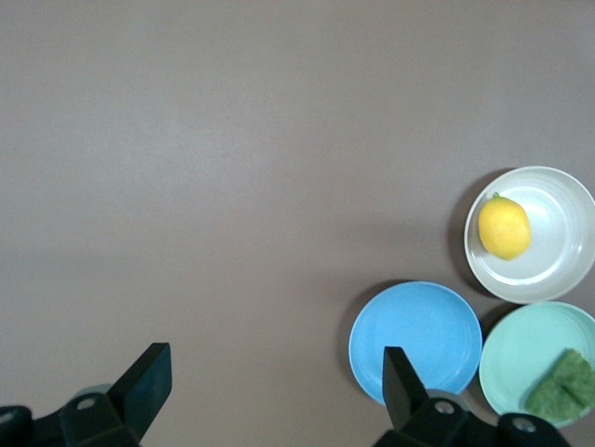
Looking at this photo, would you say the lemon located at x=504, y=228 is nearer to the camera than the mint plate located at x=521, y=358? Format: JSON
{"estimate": true}
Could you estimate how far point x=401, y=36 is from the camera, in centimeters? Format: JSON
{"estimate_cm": 50.5}
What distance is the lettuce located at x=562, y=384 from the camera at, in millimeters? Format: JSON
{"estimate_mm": 544}
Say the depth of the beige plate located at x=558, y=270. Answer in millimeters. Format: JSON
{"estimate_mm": 531}
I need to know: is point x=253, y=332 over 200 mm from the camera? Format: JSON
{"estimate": true}
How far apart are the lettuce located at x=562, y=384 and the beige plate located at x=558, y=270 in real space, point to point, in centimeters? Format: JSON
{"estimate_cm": 17.6}
